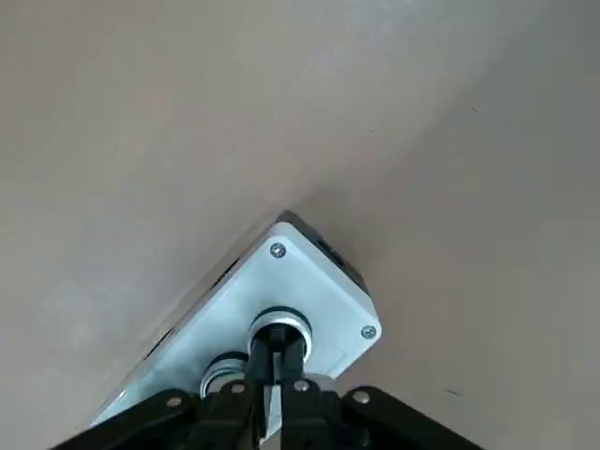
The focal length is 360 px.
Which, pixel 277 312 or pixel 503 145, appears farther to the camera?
pixel 503 145

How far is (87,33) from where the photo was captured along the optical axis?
0.205 m

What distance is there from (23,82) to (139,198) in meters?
0.093

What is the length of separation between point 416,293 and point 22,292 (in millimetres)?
261

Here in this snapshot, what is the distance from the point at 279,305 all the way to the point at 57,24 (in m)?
0.202

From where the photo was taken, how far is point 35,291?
24.1 cm

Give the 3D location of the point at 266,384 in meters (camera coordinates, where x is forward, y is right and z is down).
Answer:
(0.126, -0.012, 0.055)

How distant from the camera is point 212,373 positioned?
164mm

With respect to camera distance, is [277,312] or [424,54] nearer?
[277,312]

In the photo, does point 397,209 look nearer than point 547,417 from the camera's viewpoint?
Yes

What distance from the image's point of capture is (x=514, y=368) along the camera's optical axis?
24.2cm

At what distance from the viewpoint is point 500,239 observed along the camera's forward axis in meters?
0.224

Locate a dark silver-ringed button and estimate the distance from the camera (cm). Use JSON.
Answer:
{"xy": [292, 323], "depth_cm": 15.8}

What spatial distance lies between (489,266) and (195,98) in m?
0.207

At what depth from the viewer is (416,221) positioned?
22.3 centimetres

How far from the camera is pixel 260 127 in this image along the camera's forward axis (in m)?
0.213

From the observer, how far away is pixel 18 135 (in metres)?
0.219

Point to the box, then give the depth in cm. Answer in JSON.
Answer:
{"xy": [313, 281], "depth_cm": 16.3}

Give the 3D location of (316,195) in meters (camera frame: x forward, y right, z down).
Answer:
(0.221, 0.009, -0.019)
